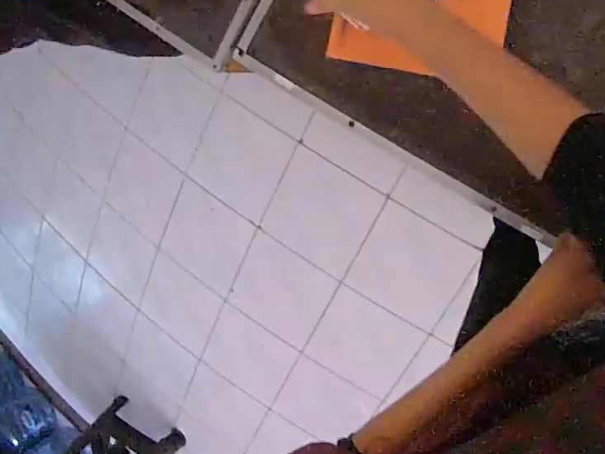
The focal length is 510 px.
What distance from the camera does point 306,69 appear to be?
0.549 metres

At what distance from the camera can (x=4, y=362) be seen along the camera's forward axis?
248.4cm

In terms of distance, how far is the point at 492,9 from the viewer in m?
0.423

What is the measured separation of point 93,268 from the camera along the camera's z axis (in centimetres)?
199.3

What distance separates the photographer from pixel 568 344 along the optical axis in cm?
30.9

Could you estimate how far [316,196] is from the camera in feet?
4.934

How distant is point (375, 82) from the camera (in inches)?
20.35

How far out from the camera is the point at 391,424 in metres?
0.389

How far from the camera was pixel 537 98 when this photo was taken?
30.3cm

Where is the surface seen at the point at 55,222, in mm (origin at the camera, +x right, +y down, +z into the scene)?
(-1095, 32, 2050)
